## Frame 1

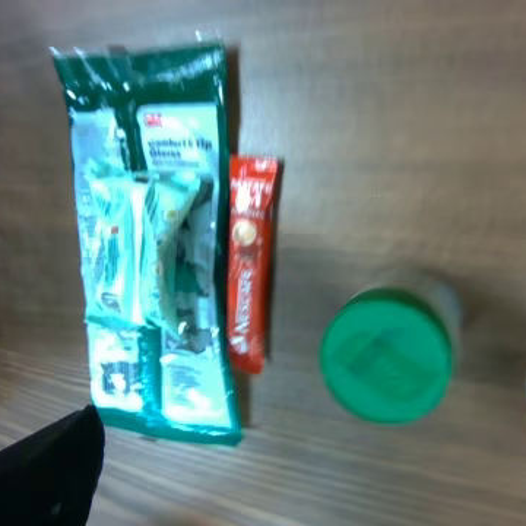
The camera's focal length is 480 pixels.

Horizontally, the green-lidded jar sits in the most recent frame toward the right.
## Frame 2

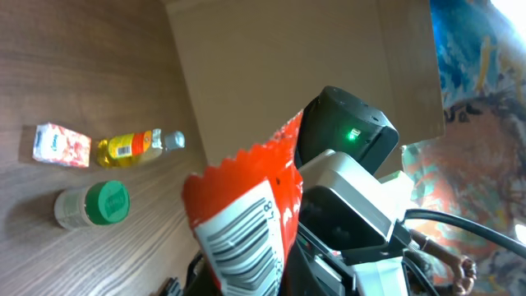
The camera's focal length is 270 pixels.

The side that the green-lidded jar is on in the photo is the left.
